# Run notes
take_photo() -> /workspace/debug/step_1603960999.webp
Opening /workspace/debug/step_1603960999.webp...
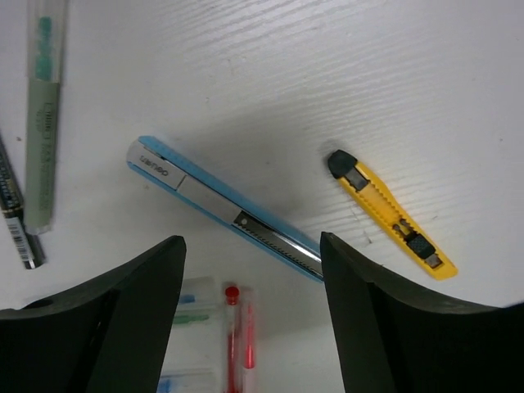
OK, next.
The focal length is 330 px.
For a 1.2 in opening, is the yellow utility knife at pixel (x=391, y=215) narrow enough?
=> yep
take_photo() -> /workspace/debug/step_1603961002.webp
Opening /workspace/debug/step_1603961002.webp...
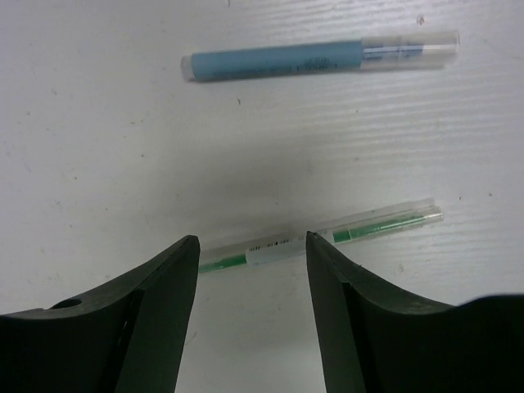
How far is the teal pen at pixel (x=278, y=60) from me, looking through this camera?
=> 5.7 in.
